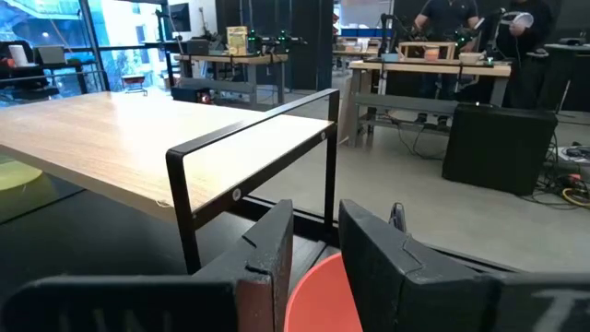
[request] At what distance from the camera does the spot at (265, 167) appear? A rough figure will do.
[reply] 21 cm
[request] How far is the spot at (119, 271) away from the spot at (256, 231)? A rough figure will do.
[reply] 29 cm
[request] What's the length of the vector from the spot at (198, 77) to the spot at (372, 156)? A rough figure will do.
[reply] 218 cm
[request] Between the spot at (198, 77) and the spot at (380, 302), which is at greater depth?
[reply] the spot at (198, 77)
